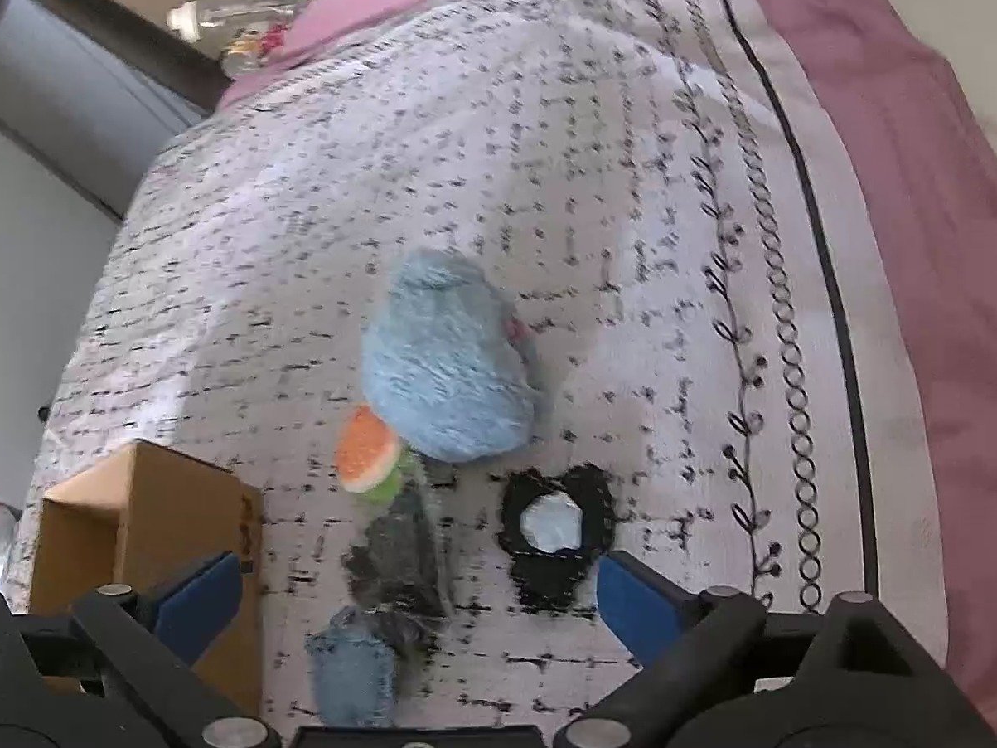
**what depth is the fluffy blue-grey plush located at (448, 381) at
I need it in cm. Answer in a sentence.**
The fluffy blue-grey plush located at (448, 381) lies at roughly 26.1 centimeters from the camera.

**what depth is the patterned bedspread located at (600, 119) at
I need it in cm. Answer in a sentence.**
The patterned bedspread located at (600, 119) lies at roughly 37.2 centimeters from the camera.

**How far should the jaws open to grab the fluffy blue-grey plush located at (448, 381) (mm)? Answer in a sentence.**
Width-wise, the fluffy blue-grey plush located at (448, 381) comes in at 69 millimeters.

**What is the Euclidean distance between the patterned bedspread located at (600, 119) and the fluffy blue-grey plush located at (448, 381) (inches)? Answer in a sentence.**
The Euclidean distance from the patterned bedspread located at (600, 119) to the fluffy blue-grey plush located at (448, 381) measures 9.4 inches.

